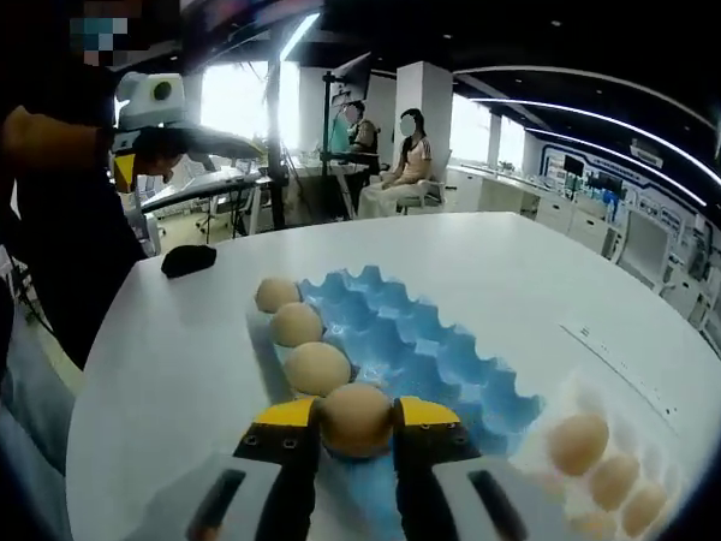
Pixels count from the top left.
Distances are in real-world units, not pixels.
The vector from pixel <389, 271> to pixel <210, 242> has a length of 2.477 m.
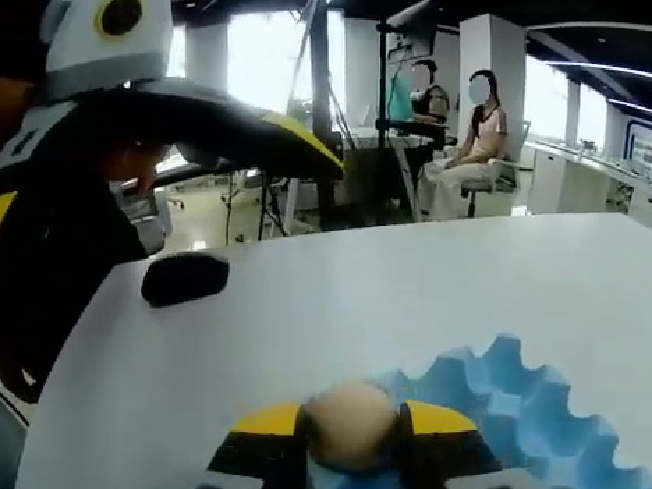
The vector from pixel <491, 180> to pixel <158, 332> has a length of 1.869 m.
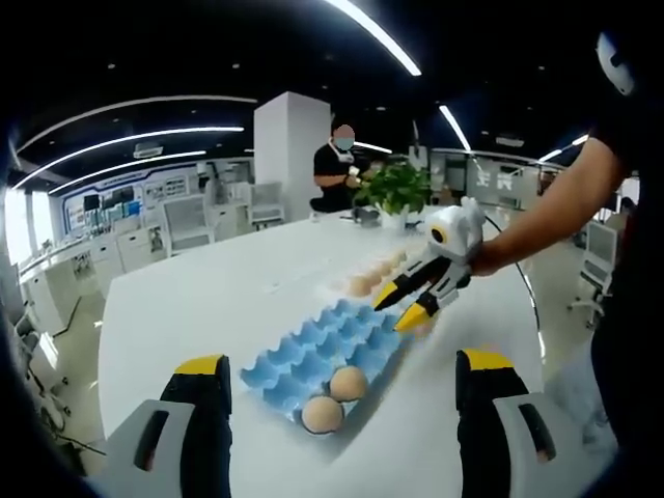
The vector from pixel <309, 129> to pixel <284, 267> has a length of 3.489 m.
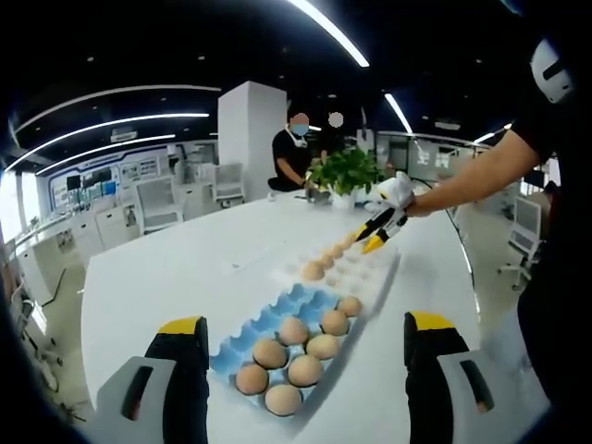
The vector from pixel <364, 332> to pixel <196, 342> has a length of 0.291 m.
